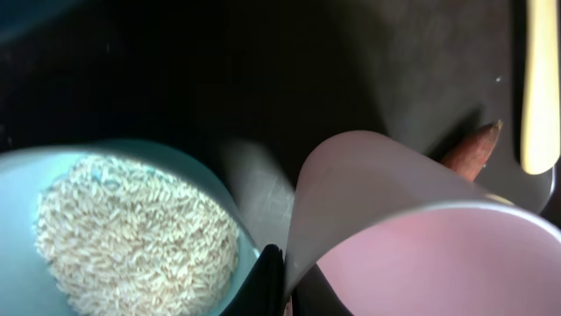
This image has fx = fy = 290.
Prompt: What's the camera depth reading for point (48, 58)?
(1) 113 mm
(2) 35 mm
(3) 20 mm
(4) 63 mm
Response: (1)

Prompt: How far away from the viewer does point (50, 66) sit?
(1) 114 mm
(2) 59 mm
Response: (1)

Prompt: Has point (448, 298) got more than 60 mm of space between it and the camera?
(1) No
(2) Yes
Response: (2)

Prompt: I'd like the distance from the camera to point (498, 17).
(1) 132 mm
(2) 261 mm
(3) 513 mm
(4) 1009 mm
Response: (1)

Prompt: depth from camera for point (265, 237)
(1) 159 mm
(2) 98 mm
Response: (1)

